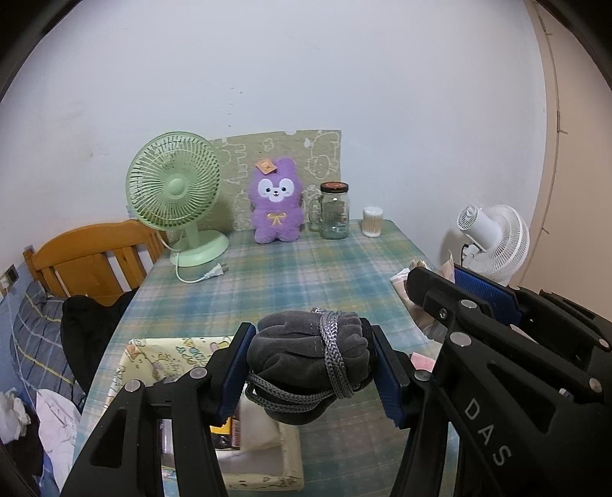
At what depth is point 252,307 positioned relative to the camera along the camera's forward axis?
0.41 m

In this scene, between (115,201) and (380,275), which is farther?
(115,201)

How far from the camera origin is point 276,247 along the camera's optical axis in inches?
23.03

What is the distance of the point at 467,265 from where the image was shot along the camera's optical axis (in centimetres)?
69.0

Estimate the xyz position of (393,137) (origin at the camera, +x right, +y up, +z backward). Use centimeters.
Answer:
(25.1, 38.6, -58.7)

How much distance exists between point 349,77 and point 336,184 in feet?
1.06

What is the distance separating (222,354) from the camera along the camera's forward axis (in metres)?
0.09

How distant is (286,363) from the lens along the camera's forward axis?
91 mm

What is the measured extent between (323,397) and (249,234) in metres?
0.61

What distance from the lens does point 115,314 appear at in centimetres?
65.9

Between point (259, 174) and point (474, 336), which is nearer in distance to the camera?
point (474, 336)

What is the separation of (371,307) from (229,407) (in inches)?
14.02

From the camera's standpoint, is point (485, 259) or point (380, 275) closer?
point (380, 275)

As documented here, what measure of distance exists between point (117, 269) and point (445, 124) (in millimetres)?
1251

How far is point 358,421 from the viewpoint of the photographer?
0.23 m

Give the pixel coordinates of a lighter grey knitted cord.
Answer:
[333,359]

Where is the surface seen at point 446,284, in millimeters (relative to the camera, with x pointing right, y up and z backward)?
(62, -7, -93)

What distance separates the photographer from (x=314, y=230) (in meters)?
0.66
